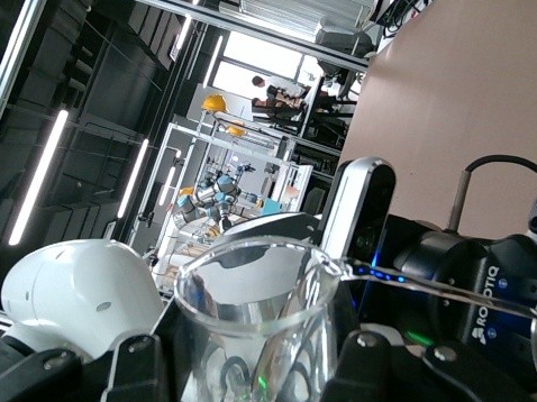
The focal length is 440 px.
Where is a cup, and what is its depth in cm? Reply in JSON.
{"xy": [254, 298], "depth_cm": 15.8}
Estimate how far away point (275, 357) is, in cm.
12.8
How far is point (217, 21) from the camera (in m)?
1.544
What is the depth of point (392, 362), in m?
0.108
